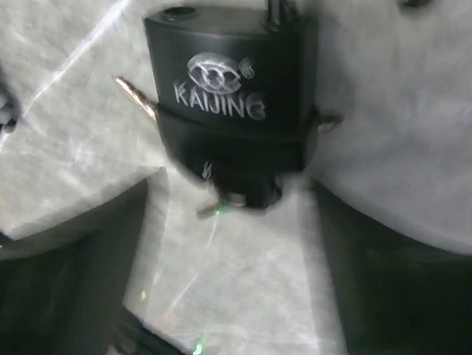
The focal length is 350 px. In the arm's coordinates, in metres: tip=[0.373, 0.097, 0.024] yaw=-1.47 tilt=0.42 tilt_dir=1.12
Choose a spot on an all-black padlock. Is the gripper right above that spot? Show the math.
All-black padlock: at (234, 67)
Going straight down, the gripper lands at: (230, 181)
Gap right in the picture ≈ 0.009 m
Gap up in the picture ≈ 0.060 m
Picture right, in the arm's axes = (cos(yaw), sin(yaw)) = (cos(-1.47), sin(-1.47)) = (0.101, -0.995)
Picture up, in the arm's axes = (-sin(yaw), cos(yaw)) = (0.995, 0.101)
Move = gap right × picture right + gap up × picture up = 0.009 × (0.101, -0.995) + 0.060 × (0.995, 0.101) = (0.061, -0.003) m
Goal = tip + move = (0.373, 0.097) + (0.061, -0.003) = (0.434, 0.094) m
Distance to move = √(0.061² + (-0.003)²) = 0.061 m
Lined up (within 0.02 m)? 0.061 ≥ 0.02, so no
